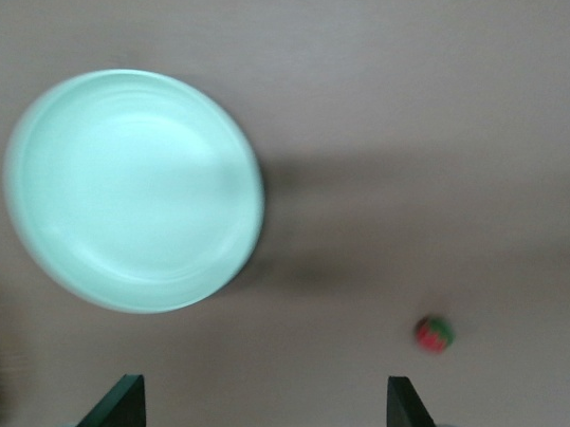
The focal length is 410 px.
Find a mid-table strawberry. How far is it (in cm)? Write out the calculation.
Location: (434, 334)
Edges: (419, 320), (446, 347)
Apparent span = √((446 - 419)² + (347 - 320)²) = 38 px
Real span ≈ 3.4 cm
Depth = focal length · real span / apparent span = 410 · 3.4 / 38 = 36.7 cm
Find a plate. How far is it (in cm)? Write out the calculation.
Location: (136, 188)
Edges: (5, 191), (263, 191)
Apparent span = 263 - 5 = 258 px
Real span ≈ 22.5 cm
Depth = focal length · real span / apparent span = 410 · 22.5 / 258 = 35.8 cm
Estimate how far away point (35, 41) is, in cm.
31.6
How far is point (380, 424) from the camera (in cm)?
42.0
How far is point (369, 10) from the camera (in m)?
0.31
